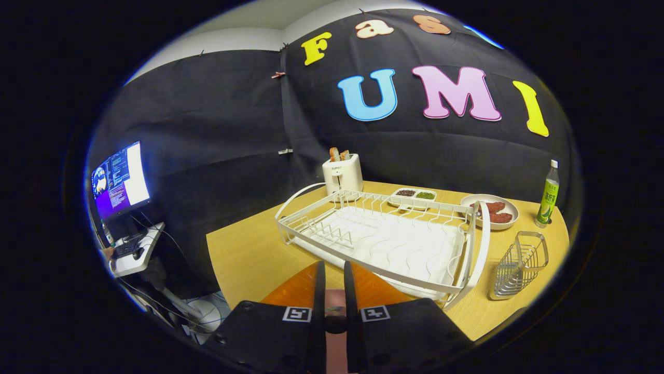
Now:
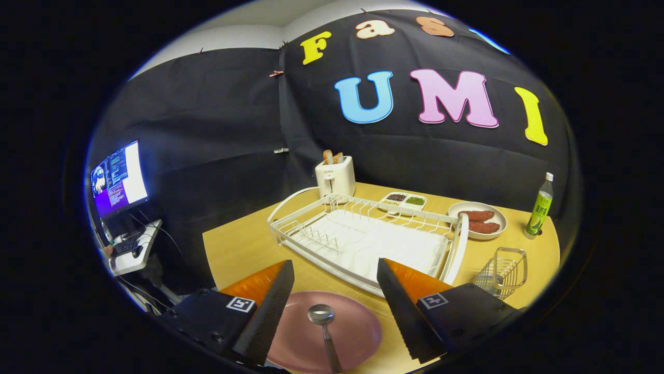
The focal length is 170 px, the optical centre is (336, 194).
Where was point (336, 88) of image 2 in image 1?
[339, 87]
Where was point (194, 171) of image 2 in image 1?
[197, 172]
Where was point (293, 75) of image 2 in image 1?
[295, 75]
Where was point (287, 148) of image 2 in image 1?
[291, 149]
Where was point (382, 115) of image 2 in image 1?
[386, 112]
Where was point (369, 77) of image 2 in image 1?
[372, 75]
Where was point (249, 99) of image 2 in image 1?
[252, 100]
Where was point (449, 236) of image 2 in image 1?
[464, 227]
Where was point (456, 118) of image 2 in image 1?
[460, 113]
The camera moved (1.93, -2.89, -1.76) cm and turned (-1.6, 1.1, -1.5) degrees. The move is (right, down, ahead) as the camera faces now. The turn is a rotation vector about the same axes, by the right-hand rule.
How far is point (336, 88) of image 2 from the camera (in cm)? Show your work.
Match in image 1: (339, 87)
Lens distortion: too large to triangulate
Depth by eye ≈ 73.3 cm
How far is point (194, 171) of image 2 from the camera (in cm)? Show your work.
Match in image 1: (197, 172)
Lens distortion: too large to triangulate
Depth by eye ≈ 66.9 cm
